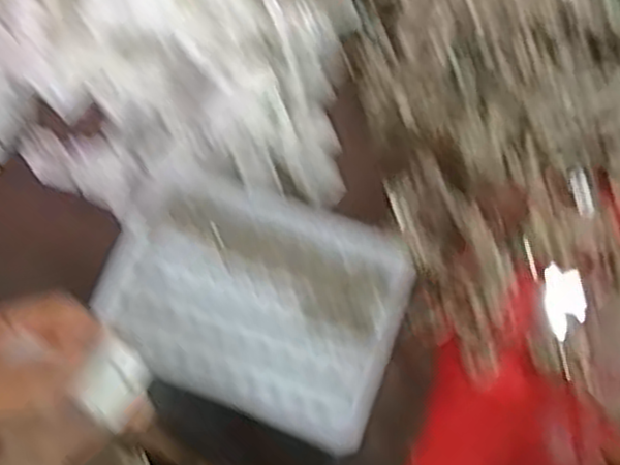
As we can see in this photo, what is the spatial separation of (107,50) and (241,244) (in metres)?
0.12

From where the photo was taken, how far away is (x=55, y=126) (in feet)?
1.38

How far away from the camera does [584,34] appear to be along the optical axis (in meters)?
0.40

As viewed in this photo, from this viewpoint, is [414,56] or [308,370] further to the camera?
[414,56]

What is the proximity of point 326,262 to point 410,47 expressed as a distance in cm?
12.3

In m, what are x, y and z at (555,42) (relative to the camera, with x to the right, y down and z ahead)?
(0.119, -0.092, 0.403)

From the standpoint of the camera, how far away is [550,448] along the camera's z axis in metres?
0.39

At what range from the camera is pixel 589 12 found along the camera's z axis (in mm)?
399

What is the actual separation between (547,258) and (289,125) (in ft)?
0.48

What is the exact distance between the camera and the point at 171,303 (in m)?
0.37

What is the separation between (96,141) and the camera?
0.41 metres

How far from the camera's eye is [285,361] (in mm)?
371

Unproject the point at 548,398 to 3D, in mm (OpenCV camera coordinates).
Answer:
(115, 81, 394)

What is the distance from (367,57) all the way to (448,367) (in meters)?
0.17

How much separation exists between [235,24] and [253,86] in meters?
0.03

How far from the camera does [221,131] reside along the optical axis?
1.367ft

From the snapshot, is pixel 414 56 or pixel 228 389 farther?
pixel 414 56

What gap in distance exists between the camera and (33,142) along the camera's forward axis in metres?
0.41

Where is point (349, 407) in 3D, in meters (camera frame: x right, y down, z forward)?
(0.018, 0.080, 0.363)

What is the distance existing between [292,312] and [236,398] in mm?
48

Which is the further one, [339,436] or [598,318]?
[598,318]
